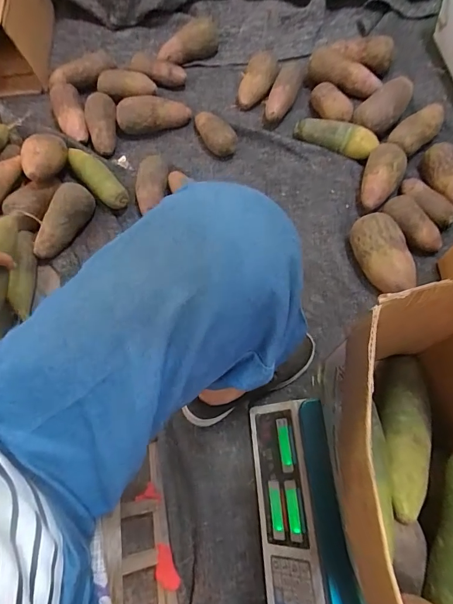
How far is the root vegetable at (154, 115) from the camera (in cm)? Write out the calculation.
Opposite edges: (116, 118), (191, 109)
Real size ≈ 17.0 cm
Apparent size = √((191 − 116)² + (118 − 109)²) = 76 px
Focal length ≈ 380 px
Distance from the camera = focal length × real size / apparent size = 380 × 17.0 / 76 = 85.0 cm
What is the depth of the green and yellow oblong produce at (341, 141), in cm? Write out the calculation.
Opposite edges: (297, 122), (375, 148)
Real size ≈ 17.9 cm
Apparent size = √((375 − 297)² + (148 − 122)²) = 82 px
Distance from the camera = focal length × real size / apparent size = 380 × 17.9 / 82 = 83.0 cm
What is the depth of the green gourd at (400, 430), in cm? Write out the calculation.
Opposite edges: (390, 358), (416, 520)
Real size ≈ 19.3 cm
Apparent size = √((416 − 390)² + (520 − 358)²) = 164 px
Distance from the camera = focal length × real size / apparent size = 380 × 19.3 / 164 = 44.7 cm
